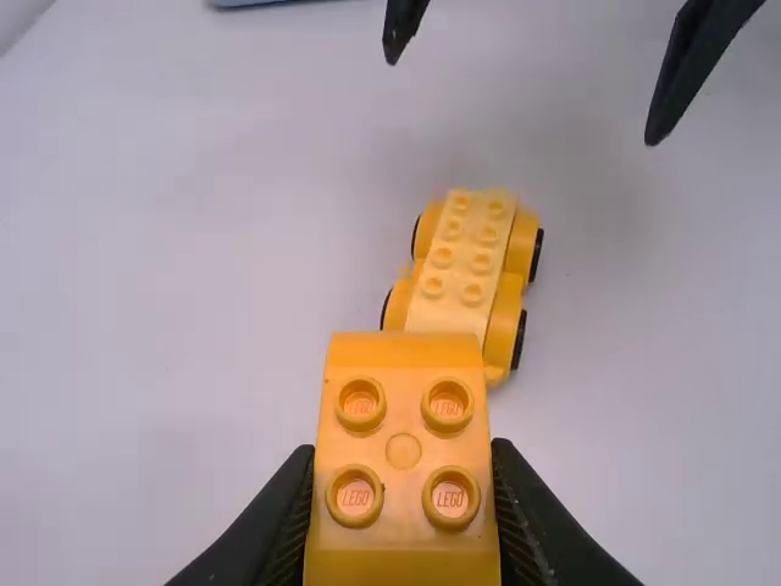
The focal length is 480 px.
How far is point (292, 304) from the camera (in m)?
0.250
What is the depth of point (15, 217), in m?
0.313
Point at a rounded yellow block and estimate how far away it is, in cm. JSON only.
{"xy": [403, 453], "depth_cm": 8.7}
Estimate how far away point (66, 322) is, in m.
0.259
